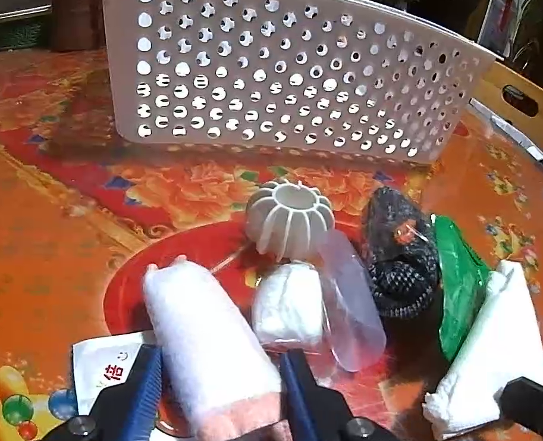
how much further back is the spot at pixel (241, 40) compared to the spot at pixel (165, 306)
Round it. Roughly 0.07m
ok so the spot at pixel (0, 420) and the spot at pixel (383, 96), which one is further away from the camera in this shot The spot at pixel (383, 96)
what depth is the spot at pixel (201, 109) at
Round it. Roughly 0.22m
How far does the spot at pixel (393, 153) lie from the point of view of this shot? Round it. Roughly 0.29m
Tell me the distance between the camera and the spot at pixel (490, 287). Round it. Roughly 0.16m
